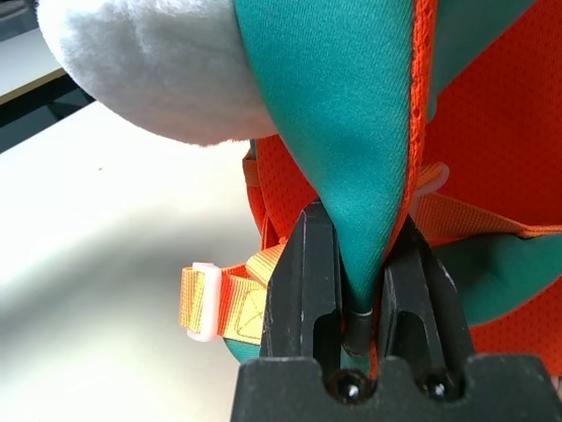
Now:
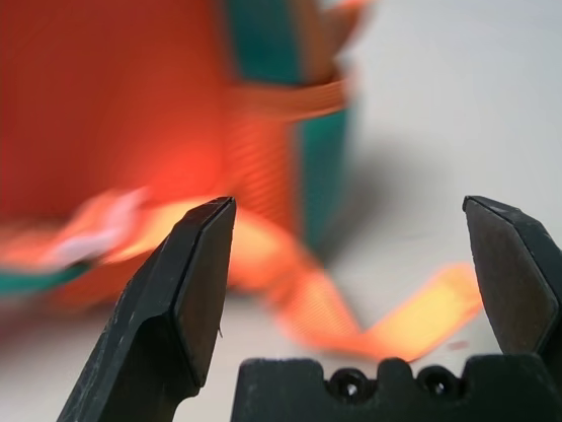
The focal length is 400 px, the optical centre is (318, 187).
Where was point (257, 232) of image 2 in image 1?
out of view
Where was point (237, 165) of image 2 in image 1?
out of view
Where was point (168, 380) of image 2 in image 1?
on the gripper
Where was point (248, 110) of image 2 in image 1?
out of view
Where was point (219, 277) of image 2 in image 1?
on the gripper
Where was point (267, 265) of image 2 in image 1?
out of view
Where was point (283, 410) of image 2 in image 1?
on the gripper
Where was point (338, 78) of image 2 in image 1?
out of view
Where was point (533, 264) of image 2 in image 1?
on the gripper
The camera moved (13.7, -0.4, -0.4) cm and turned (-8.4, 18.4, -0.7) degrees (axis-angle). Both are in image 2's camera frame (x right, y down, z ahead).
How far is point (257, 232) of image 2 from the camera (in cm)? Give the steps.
Same point in image 1: out of view, so can't triangulate
Depth ≈ 17.6 cm
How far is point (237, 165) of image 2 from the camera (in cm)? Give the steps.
Same point in image 1: out of view, so can't triangulate
Depth ≈ 18.0 cm
